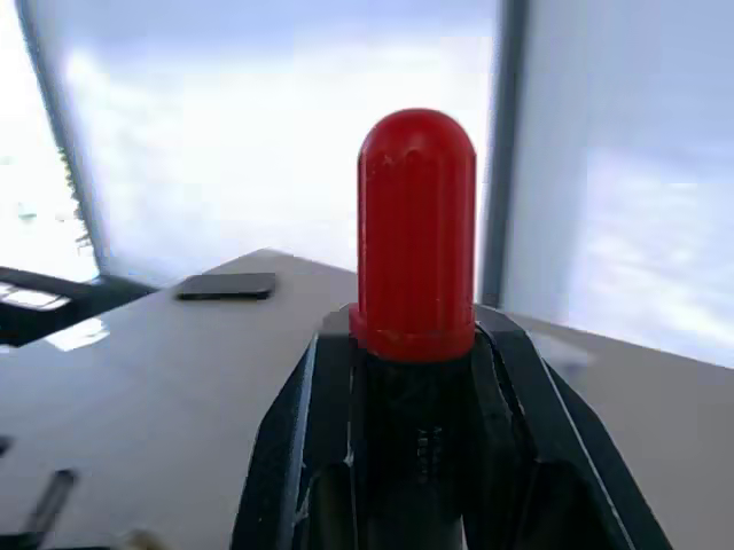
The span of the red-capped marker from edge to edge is 18 mm.
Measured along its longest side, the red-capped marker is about 37 mm.
